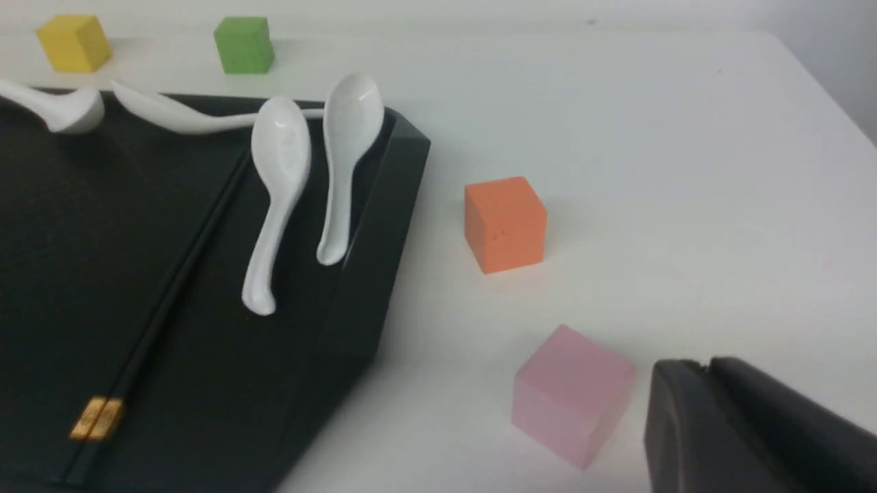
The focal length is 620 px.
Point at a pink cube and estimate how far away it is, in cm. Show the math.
Position in the image: (573, 394)
Edges: (538, 441), (602, 347)
Size in the image = sqrt((602 - 538)^2 + (441 - 347)^2) = 114 px
Physical size ≈ 4.6 cm
Depth = focal length * physical size / size in the image = 620 * 4.6 / 114 = 25.0 cm
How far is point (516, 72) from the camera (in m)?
0.51
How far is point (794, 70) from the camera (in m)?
0.50
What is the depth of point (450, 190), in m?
0.39
